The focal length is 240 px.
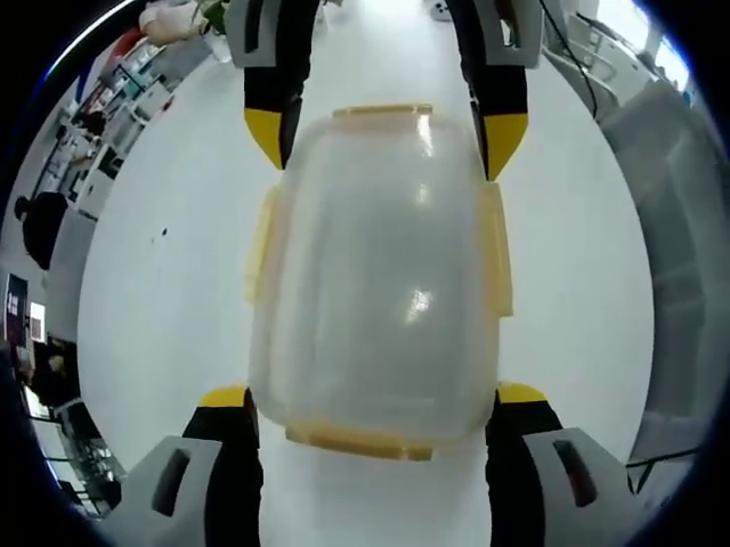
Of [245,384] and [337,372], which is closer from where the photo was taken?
[337,372]

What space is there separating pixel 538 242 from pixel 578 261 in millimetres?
45

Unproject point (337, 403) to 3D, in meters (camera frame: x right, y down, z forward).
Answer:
(-0.021, 0.080, 0.132)

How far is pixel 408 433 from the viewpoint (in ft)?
0.399

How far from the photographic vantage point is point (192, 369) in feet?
0.576

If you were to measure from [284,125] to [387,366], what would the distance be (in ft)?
0.463

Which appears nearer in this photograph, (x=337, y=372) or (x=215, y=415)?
(x=215, y=415)

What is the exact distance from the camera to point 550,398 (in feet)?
0.413

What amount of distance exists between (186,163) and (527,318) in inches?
17.99

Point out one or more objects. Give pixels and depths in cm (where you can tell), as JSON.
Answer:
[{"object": "white table", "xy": [171, 308], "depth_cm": 19.7}, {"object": "clear plastic food container", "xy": [382, 274]}]

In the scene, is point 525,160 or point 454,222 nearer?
point 454,222

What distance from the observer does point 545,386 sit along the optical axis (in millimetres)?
129

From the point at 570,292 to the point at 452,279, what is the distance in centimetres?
10.9

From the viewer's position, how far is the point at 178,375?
0.580ft

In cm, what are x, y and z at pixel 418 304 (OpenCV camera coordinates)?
(2.7, 1.8, 13.9)

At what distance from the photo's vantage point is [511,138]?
0.085 meters

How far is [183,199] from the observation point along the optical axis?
0.777 ft

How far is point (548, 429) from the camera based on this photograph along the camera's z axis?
5.3 cm
